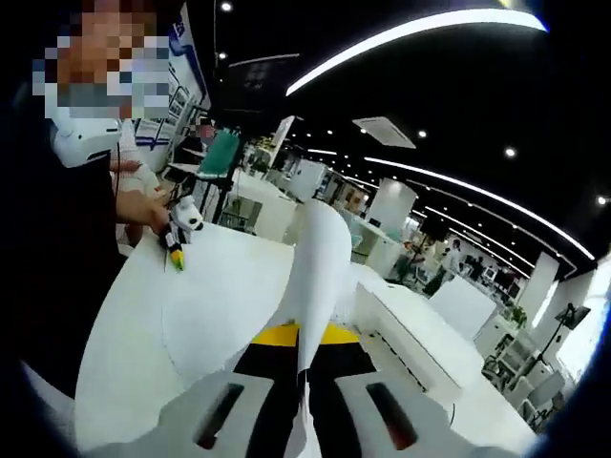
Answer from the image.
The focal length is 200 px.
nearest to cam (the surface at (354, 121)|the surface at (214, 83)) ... The surface at (354, 121)
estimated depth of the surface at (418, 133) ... 2.6 meters
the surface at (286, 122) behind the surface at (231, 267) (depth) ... 2.8 meters
